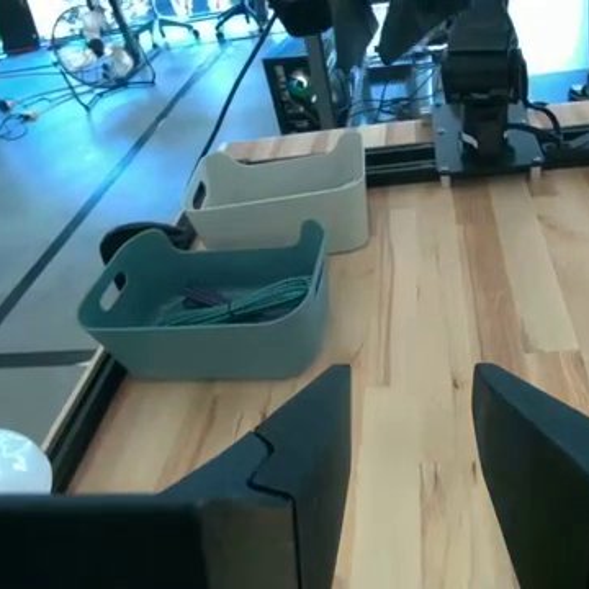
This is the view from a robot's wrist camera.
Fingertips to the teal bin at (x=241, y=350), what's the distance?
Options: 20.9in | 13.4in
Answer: 13.4in
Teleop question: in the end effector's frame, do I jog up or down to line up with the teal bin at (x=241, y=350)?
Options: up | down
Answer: down
